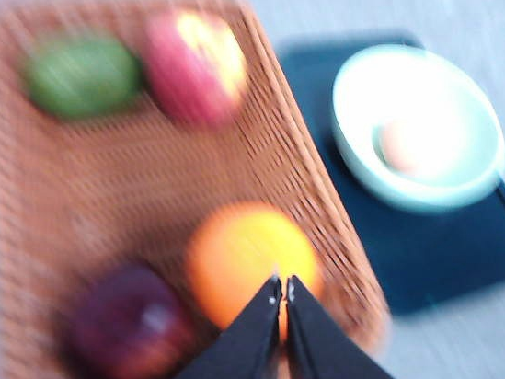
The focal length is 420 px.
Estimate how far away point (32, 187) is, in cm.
25.4
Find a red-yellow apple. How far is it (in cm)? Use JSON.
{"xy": [197, 65], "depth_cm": 28.4}
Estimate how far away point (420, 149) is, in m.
0.357
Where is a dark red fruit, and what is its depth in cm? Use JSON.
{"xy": [129, 328], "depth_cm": 20.6}
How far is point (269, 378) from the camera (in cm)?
9.5
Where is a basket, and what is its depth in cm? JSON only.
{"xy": [120, 190], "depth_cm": 30.0}
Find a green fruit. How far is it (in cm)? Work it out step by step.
Location: (80, 74)
Edge pixels: (78, 34), (87, 118)
Apparent span = √((87 - 78)² + (118 - 34)²) = 84 px
True span ≈ 5.7 cm
Distance = focal length · true span / apparent span = 420 · 5.7 / 84 = 28.5 cm
